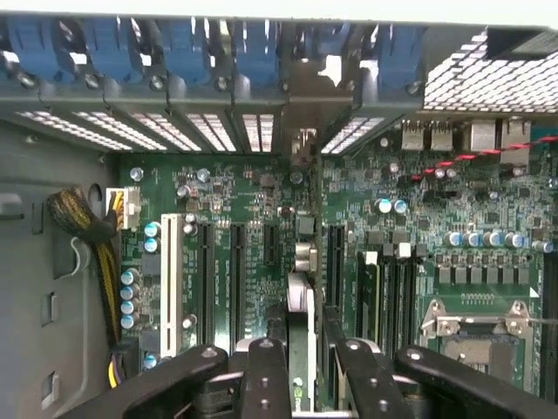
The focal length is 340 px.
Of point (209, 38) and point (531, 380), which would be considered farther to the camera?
point (531, 380)

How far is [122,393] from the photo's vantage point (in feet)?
0.264

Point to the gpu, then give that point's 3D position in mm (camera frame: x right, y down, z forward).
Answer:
[302,297], at (10, 35, 144)

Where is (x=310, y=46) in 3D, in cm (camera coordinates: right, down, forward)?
(1.0, -5.1, 10.4)

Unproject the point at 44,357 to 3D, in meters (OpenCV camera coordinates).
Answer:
(-0.109, 0.067, 0.158)

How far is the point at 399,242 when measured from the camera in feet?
0.711

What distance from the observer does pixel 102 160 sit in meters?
0.205

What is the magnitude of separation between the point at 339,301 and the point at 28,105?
7.36 inches

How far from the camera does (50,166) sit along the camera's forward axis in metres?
0.158

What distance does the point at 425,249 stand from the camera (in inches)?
8.06

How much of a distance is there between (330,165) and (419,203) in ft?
0.208

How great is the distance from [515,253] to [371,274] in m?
0.107

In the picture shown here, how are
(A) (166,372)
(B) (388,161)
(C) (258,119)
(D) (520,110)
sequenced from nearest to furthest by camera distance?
(A) (166,372) < (C) (258,119) < (D) (520,110) < (B) (388,161)

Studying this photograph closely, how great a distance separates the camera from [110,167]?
8.42 inches

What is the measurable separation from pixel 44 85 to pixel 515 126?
22.7 cm

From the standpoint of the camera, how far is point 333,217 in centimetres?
22.1

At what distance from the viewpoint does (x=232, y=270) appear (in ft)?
0.718

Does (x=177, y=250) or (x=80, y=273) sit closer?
(x=80, y=273)
